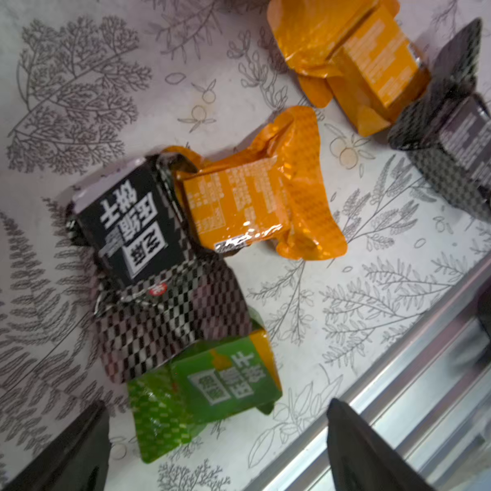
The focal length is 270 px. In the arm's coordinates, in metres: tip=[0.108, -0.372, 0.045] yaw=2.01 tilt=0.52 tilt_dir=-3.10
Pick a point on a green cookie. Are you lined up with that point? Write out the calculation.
Green cookie: at (206, 390)
Going straight down, the gripper lands at: (217, 395)
Error right in the image: about -0.005 m
Error up in the image: about 0.001 m
Image right, in the arm's axes = (cos(yaw), sin(yaw)) = (cos(2.01), sin(2.01)) = (-0.425, 0.905)
Image up, in the arm's axes = (-sin(yaw), cos(yaw)) = (-0.905, -0.425)
Move = error right * image right + error up * image up = -0.005 * (-0.425, 0.905) + 0.001 * (-0.905, -0.425) = (0.001, -0.005) m
Target = tip + move = (0.108, -0.372) + (0.001, -0.005) = (0.109, -0.377) m
Distance to move = sqrt(0.001^2 + (-0.005)^2) = 0.005 m
Lined up (within 0.02 m)? 0.005 < 0.02, so yes
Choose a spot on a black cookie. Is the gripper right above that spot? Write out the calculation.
Black cookie: at (138, 230)
Going straight down, the gripper lands at: (217, 395)
Error right in the image: about -0.029 m
Error up in the image: about 0.059 m
Image right, in the arm's axes = (cos(yaw), sin(yaw)) = (cos(2.01), sin(2.01)) = (-0.425, 0.905)
Image up, in the arm's axes = (-sin(yaw), cos(yaw)) = (-0.905, -0.425)
Move = error right * image right + error up * image up = -0.029 * (-0.425, 0.905) + 0.059 * (-0.905, -0.425) = (-0.041, -0.051) m
Target = tip + move = (0.108, -0.372) + (-0.041, -0.051) = (0.067, -0.423) m
Distance to move = sqrt((-0.041)^2 + (-0.051)^2) = 0.065 m
Lined up (within 0.02 m)? 0.065 >= 0.02, so no
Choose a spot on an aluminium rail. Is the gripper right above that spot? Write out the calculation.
Aluminium rail: at (434, 382)
Going straight down, the gripper lands at: (217, 395)
Error right in the image: about 0.126 m
Error up in the image: about -0.016 m, after correcting for the viewing angle (in raw pixels, the point is above the landing spot)
Image right, in the arm's axes = (cos(yaw), sin(yaw)) = (cos(2.01), sin(2.01)) = (-0.425, 0.905)
Image up, in the arm's axes = (-sin(yaw), cos(yaw)) = (-0.905, -0.425)
Move = error right * image right + error up * image up = 0.126 * (-0.425, 0.905) + (-0.016) * (-0.905, -0.425) = (-0.039, 0.121) m
Target = tip + move = (0.108, -0.372) + (-0.039, 0.121) = (0.069, -0.251) m
Distance to move = sqrt((-0.039)^2 + 0.121^2) = 0.127 m
Lined up (within 0.02 m)? 0.127 >= 0.02, so no
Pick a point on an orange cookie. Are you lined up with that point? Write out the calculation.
Orange cookie: at (257, 199)
Going straight down, the gripper lands at: (217, 395)
Error right in the image: about 0.017 m
Error up in the image: about 0.071 m
Image right, in the arm's axes = (cos(yaw), sin(yaw)) = (cos(2.01), sin(2.01)) = (-0.425, 0.905)
Image up, in the arm's axes = (-sin(yaw), cos(yaw)) = (-0.905, -0.425)
Move = error right * image right + error up * image up = 0.017 * (-0.425, 0.905) + 0.071 * (-0.905, -0.425) = (-0.071, -0.015) m
Target = tip + move = (0.108, -0.372) + (-0.071, -0.015) = (0.037, -0.387) m
Distance to move = sqrt((-0.071)^2 + (-0.015)^2) = 0.073 m
Lined up (within 0.02 m)? 0.073 >= 0.02, so no
